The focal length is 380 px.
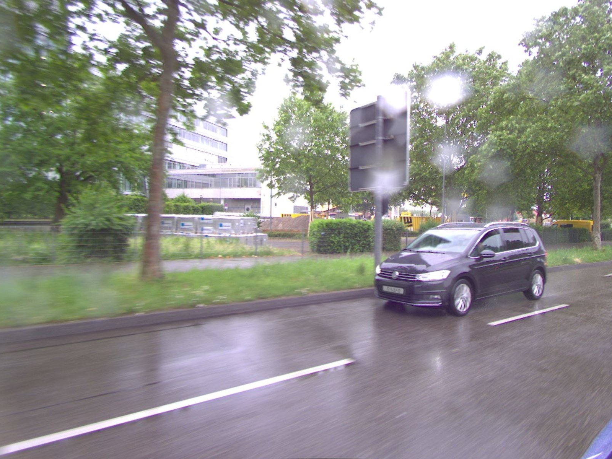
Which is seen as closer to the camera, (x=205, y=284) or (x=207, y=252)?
(x=205, y=284)

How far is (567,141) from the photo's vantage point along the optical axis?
21073 millimetres

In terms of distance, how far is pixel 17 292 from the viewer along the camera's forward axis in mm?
7074

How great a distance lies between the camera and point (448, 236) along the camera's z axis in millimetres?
8656

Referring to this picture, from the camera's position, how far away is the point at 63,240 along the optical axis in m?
16.2

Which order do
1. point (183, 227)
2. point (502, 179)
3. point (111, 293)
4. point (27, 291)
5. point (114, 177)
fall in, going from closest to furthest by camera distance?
point (111, 293), point (27, 291), point (114, 177), point (183, 227), point (502, 179)

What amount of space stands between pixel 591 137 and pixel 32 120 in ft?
91.3

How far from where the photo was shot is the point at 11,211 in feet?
80.2

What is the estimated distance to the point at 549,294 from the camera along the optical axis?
850cm

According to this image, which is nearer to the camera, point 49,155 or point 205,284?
point 205,284

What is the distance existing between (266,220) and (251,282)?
37755 mm

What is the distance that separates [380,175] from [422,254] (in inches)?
175

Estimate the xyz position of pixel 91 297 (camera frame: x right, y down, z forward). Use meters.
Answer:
(-3.61, 1.10, 6.62)

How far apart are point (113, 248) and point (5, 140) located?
1000 centimetres

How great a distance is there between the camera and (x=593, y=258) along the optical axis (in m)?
16.0

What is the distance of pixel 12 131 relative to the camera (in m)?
17.5

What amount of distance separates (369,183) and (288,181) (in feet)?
79.9

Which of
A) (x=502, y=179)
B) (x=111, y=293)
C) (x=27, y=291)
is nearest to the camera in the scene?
(x=111, y=293)

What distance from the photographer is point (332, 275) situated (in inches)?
387

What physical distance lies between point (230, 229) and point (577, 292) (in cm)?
1672

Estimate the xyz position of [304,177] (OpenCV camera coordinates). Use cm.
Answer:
(-10, -464, 3508)

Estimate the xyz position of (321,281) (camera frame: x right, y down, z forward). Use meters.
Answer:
(0.37, 1.14, 8.71)

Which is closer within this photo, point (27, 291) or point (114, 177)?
point (27, 291)
